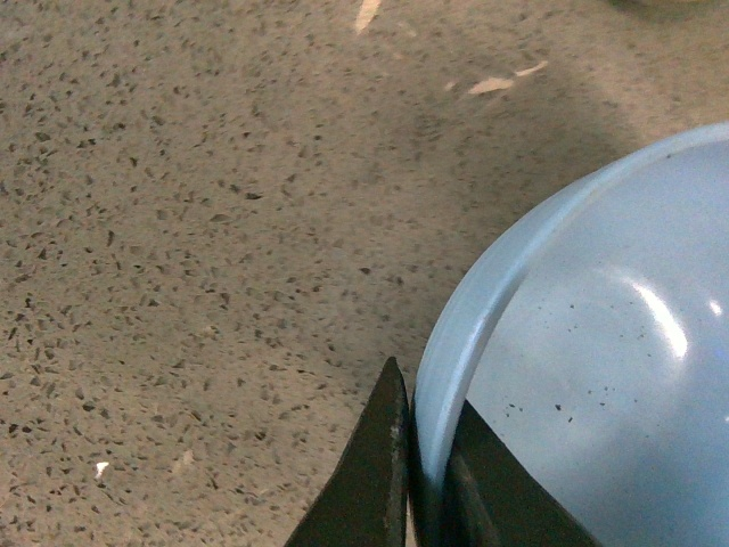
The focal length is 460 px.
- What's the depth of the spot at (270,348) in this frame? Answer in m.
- I'd estimate 0.128 m.
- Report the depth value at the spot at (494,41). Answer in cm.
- The camera is 15.9 cm from the spot at (494,41).
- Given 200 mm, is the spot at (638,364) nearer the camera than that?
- Yes.
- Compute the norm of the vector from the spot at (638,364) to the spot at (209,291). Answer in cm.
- Best guess: 13.3 cm.
